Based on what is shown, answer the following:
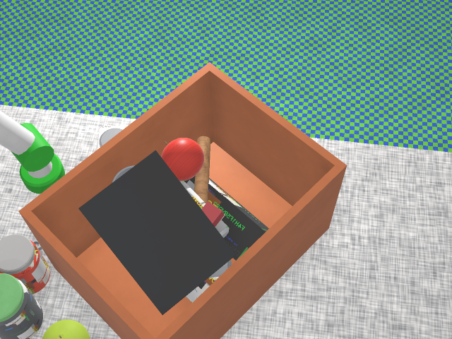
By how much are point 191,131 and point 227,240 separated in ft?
0.73

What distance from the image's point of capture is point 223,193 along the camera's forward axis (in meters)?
1.11

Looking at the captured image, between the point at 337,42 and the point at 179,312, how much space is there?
151.3cm

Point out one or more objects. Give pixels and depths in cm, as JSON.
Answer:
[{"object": "box", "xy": [157, 232], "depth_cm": 85.8}]

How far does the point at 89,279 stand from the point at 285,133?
0.38 meters

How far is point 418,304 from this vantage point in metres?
1.08

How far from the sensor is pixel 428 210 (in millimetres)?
1172

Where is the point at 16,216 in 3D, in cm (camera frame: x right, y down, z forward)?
(-39.2, 8.8, 117.7)

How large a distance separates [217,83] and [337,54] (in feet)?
4.28

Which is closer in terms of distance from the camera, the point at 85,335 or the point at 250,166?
the point at 85,335

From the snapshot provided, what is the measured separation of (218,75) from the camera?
3.488 feet

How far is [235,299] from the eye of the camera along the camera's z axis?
967mm

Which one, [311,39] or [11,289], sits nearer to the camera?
[11,289]

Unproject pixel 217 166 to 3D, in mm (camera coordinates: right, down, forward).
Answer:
(-16, -6, 1225)

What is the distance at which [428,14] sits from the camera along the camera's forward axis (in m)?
2.38

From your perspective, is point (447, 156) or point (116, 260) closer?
point (116, 260)

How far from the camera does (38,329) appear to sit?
3.463 ft

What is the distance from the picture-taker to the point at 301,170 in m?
1.06
